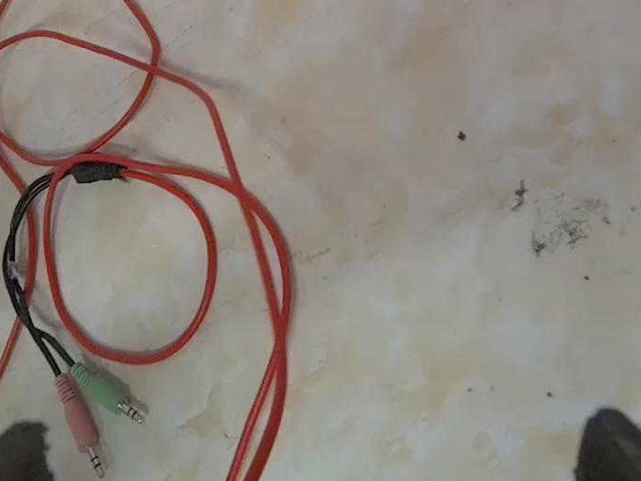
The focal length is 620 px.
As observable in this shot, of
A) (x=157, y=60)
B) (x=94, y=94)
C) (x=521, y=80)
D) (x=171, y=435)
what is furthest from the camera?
(x=94, y=94)

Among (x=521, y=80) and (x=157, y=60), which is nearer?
(x=521, y=80)

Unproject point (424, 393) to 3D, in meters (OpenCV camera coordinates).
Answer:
(0.034, 0.045, 0.225)

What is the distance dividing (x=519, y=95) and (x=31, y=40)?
0.959ft

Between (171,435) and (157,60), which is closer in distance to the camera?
(171,435)

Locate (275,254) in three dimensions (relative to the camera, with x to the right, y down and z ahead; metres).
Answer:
(-0.019, 0.003, 0.259)

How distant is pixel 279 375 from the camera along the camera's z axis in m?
0.26

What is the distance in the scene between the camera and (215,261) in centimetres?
27.4

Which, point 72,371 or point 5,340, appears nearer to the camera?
point 72,371

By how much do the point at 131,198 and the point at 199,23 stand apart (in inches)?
3.39

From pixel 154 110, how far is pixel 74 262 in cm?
8.3

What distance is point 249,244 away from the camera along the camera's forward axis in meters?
0.27

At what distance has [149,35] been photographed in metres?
0.31

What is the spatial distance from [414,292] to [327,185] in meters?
0.05

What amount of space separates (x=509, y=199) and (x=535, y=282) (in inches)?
1.01

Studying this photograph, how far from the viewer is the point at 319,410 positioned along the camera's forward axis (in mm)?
246

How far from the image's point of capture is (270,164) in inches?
10.35

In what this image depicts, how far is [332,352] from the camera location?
0.24 meters

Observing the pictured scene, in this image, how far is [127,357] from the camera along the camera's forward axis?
29.6 cm

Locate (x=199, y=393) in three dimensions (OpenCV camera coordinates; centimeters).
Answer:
(-5.0, 5.5, 27.5)

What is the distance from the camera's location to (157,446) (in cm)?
28.4

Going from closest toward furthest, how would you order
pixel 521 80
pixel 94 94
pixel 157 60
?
pixel 521 80
pixel 157 60
pixel 94 94

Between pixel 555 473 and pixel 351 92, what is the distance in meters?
0.14
